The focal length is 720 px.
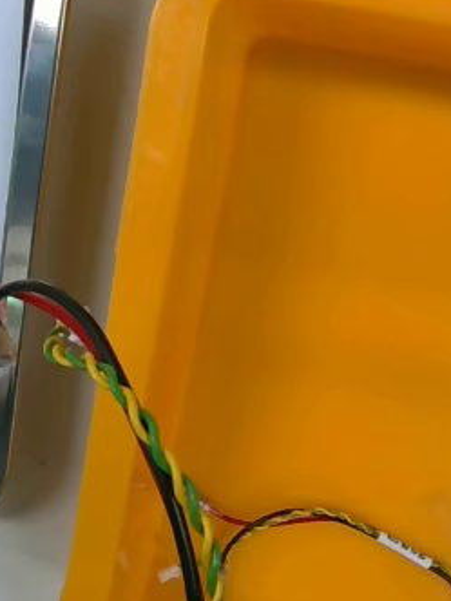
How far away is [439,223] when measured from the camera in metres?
0.26

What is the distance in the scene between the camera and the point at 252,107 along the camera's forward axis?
25.7cm

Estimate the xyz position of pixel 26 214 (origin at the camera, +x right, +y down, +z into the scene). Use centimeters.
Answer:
(-7.0, -3.0, 24.8)

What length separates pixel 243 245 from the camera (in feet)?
0.88

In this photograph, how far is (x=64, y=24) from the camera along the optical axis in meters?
0.23

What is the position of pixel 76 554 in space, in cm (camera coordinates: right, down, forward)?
(-4.9, 8.4, 23.5)

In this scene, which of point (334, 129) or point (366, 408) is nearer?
point (334, 129)

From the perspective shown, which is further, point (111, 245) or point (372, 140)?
point (111, 245)

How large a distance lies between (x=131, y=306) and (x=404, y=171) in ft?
0.37

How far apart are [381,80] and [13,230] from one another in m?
0.14

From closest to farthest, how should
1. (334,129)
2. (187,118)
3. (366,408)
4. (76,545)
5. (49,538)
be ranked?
(187,118), (76,545), (334,129), (366,408), (49,538)

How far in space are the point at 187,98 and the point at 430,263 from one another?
0.11 meters

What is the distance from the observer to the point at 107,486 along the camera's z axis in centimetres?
22.7

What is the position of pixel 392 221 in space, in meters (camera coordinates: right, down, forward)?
(0.060, -0.028, 0.258)

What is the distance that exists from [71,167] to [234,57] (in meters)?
0.08

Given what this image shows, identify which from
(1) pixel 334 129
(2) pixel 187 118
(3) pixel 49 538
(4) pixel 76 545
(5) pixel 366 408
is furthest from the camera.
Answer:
(3) pixel 49 538

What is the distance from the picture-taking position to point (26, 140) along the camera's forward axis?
240 mm

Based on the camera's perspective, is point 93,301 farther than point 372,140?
Yes

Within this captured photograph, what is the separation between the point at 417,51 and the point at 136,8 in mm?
101

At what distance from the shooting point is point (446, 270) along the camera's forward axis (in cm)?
26.0

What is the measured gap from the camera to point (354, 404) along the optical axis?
27.6 centimetres

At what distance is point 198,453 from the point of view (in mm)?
290

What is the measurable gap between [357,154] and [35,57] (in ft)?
0.38
